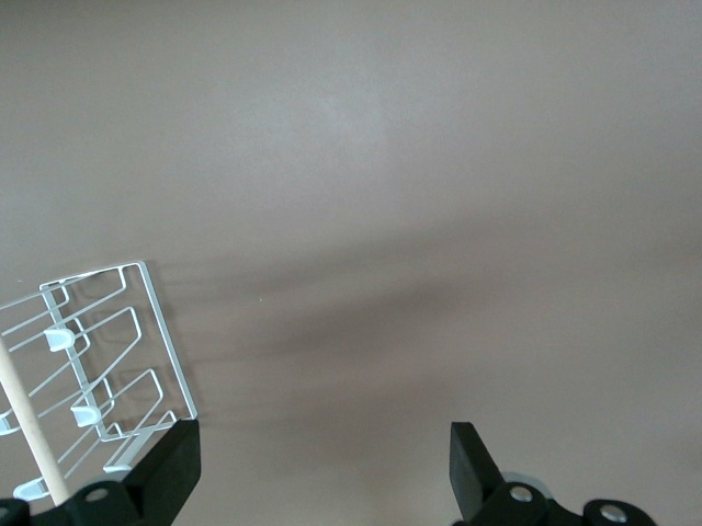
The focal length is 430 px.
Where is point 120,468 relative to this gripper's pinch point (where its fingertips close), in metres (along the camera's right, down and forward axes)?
(-0.222, 0.137, 0.253)

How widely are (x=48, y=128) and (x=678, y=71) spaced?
2.407 ft

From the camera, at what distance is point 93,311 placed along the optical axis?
53.9 centimetres

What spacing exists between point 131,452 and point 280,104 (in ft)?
1.509

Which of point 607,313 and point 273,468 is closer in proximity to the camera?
point 607,313

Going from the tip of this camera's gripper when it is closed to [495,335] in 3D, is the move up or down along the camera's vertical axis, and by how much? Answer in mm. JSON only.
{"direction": "down", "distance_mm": 28}

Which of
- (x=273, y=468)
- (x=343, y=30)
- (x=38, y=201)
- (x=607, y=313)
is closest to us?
(x=343, y=30)

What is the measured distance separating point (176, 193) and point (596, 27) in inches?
20.55

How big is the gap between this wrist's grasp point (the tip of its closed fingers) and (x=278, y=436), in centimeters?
46.7

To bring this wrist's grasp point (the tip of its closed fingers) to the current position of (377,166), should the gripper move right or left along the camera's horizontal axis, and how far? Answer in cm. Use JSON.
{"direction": "right", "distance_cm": 3.8}

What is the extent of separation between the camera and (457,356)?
22.25 inches

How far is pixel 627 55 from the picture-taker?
484 millimetres

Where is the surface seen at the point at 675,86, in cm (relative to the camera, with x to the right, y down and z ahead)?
(37.4, -21.2, 49.2)

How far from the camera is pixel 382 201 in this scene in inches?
20.35

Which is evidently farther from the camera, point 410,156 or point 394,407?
point 394,407

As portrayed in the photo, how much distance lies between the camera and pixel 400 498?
24.18 inches

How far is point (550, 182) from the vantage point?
0.515 meters

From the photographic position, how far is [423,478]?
0.608m

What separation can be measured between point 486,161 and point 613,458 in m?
0.466

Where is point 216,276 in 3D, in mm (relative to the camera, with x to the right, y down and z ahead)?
(-173, 11, 534)

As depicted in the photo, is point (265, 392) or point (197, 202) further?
point (265, 392)

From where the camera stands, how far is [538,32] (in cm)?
47.7

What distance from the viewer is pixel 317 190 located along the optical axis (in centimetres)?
51.3

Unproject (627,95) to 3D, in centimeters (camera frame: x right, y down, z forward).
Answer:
(32.1, -20.2, 49.4)

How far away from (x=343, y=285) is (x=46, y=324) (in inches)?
15.20

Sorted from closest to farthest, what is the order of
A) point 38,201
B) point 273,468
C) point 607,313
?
point 38,201 < point 607,313 < point 273,468

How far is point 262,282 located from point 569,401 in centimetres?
44.8
